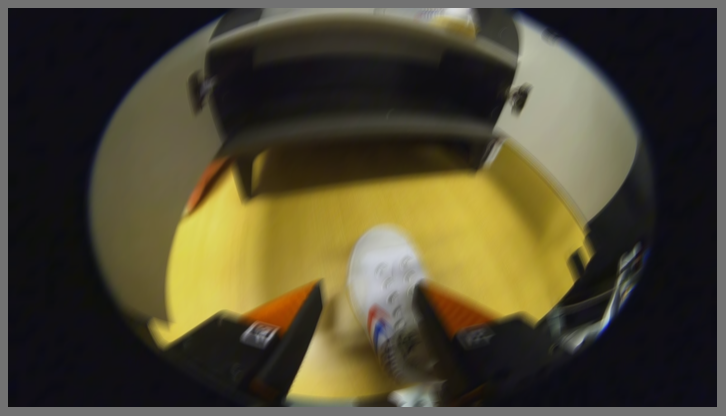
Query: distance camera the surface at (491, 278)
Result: 221 mm.
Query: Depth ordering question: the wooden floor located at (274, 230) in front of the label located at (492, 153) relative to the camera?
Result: Yes.
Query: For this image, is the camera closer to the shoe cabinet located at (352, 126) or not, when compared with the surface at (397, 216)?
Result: Yes.
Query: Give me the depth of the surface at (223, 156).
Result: 190 mm.
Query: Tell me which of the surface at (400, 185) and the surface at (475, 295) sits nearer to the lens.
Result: The surface at (475, 295).
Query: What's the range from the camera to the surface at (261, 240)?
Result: 248 mm.
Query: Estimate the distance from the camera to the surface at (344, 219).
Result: 280 mm.
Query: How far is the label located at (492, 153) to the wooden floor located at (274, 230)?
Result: 517 mm.
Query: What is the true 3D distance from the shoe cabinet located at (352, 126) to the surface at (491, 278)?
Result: 319 mm.
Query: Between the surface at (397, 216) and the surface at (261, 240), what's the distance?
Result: 212 mm.
